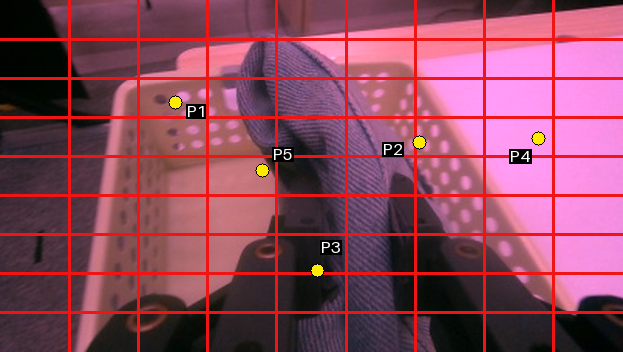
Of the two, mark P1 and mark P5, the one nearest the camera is mark P1.
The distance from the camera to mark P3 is 7.9 cm.
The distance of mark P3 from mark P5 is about 21.3 cm.
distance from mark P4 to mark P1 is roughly 34.0 cm
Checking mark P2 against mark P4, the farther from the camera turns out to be mark P4.
